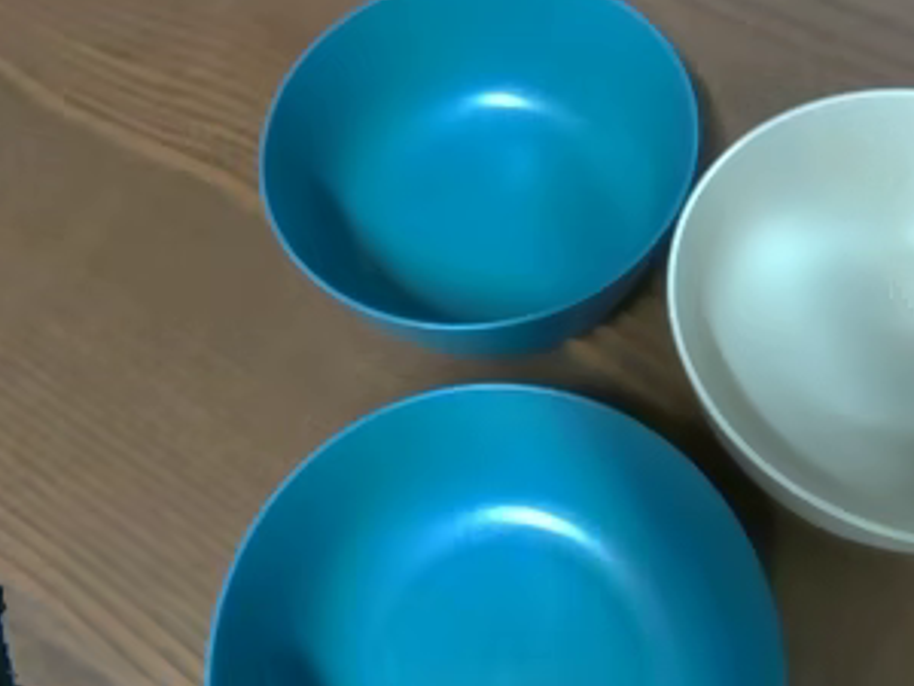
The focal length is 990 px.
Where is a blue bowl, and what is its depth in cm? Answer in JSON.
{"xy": [498, 663], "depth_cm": 34.2}
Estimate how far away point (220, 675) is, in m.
0.30
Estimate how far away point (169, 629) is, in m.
0.37
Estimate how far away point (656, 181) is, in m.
0.40
